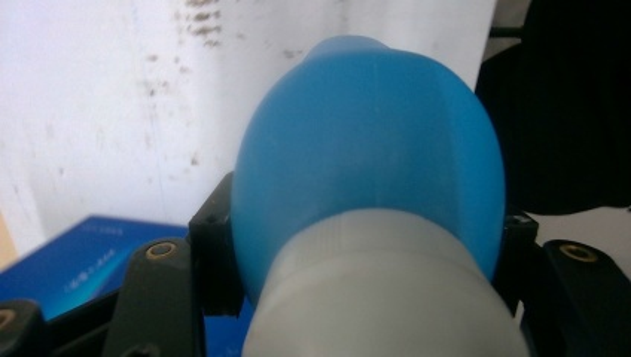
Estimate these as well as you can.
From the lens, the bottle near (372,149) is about 7.8 cm away.
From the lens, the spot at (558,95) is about 34.2 cm away.
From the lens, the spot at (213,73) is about 28.9 cm away.
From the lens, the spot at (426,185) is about 7.8 cm away.
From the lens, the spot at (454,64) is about 26.8 cm away.
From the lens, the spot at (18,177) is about 35.5 cm away.
